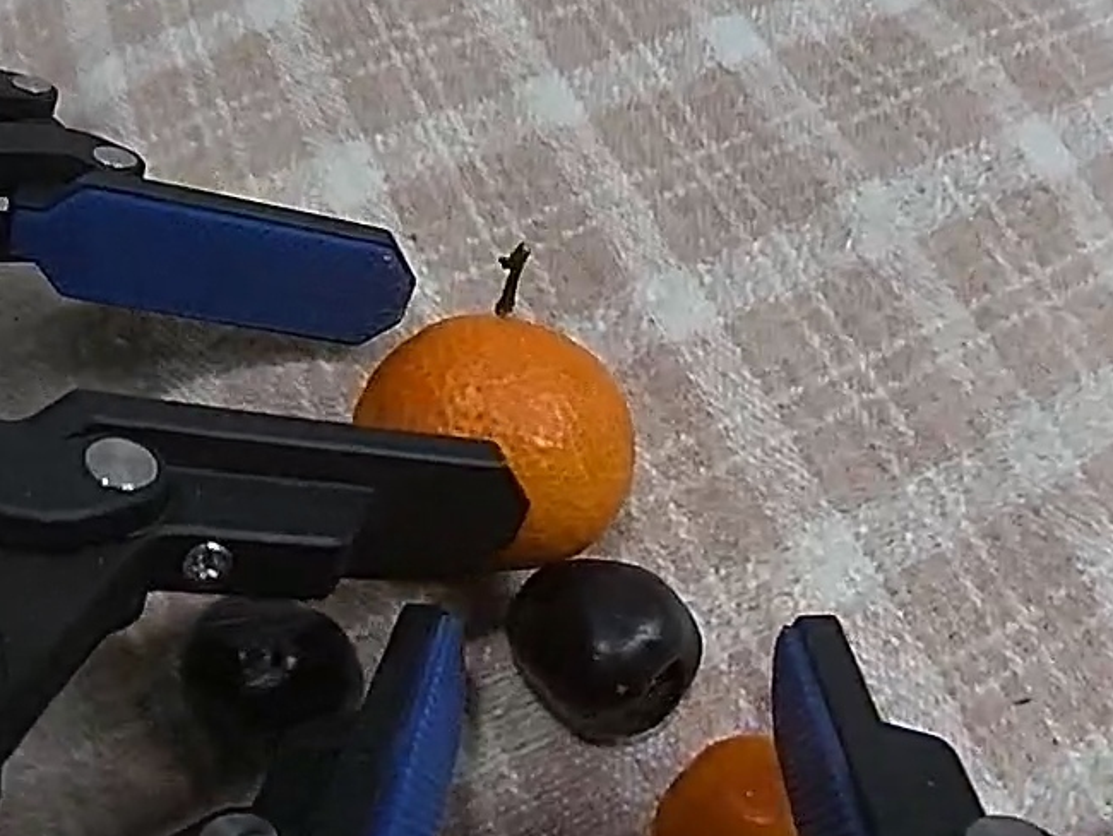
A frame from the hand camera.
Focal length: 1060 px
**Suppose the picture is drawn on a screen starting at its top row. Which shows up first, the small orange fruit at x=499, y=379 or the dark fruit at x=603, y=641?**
the small orange fruit

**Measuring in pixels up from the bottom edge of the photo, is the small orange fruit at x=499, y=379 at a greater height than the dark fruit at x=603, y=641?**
yes

